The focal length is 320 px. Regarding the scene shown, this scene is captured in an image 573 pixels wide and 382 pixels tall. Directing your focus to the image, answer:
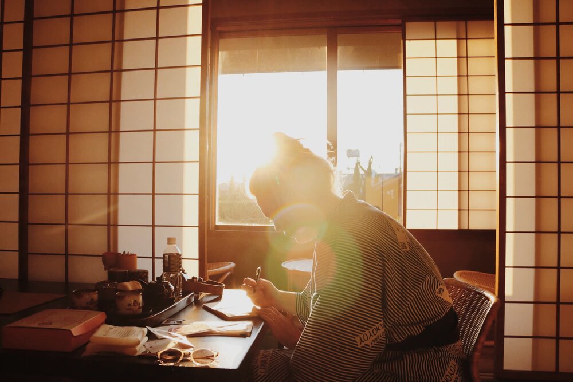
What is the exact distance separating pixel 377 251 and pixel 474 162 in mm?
3489

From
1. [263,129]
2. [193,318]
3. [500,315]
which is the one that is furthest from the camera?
[263,129]

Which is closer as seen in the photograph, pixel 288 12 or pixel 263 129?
pixel 288 12

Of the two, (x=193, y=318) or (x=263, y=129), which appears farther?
(x=263, y=129)

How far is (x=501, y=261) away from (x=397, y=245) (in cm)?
165

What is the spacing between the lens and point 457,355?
1062mm

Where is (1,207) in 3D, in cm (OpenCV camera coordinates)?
(-232, 13, 261)

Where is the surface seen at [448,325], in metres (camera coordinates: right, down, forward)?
(0.53, 0.44, 1.04)

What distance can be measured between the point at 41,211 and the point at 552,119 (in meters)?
3.87

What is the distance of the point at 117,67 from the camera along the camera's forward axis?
2.56 m

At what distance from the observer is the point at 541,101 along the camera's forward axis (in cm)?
225

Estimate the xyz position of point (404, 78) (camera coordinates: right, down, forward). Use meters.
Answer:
(1.39, -1.34, 3.79)

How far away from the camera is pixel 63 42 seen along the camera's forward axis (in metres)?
2.59

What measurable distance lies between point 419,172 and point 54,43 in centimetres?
382

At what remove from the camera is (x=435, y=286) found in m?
1.03

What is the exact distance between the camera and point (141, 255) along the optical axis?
2514 millimetres

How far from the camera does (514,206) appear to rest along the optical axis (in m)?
2.24

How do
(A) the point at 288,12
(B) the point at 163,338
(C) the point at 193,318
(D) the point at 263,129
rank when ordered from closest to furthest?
(B) the point at 163,338 → (C) the point at 193,318 → (A) the point at 288,12 → (D) the point at 263,129

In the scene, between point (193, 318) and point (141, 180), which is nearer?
point (193, 318)

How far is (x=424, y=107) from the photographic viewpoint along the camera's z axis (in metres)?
3.82

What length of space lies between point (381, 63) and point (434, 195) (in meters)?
2.23

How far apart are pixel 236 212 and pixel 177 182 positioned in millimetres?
2009

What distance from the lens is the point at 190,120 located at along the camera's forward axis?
251 cm
